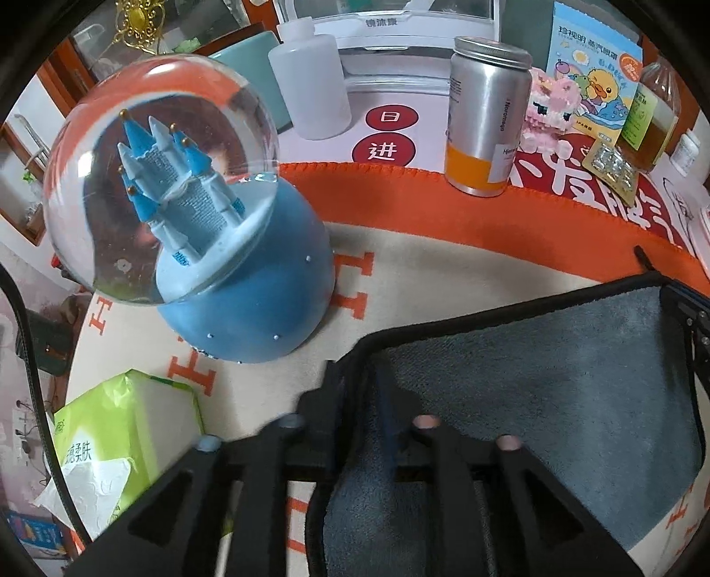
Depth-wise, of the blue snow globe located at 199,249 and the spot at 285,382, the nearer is the blue snow globe located at 199,249.
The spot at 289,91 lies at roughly 19.1 cm from the camera.
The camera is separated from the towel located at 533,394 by 11.0 cm.
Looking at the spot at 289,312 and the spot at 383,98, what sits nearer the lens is the spot at 289,312.
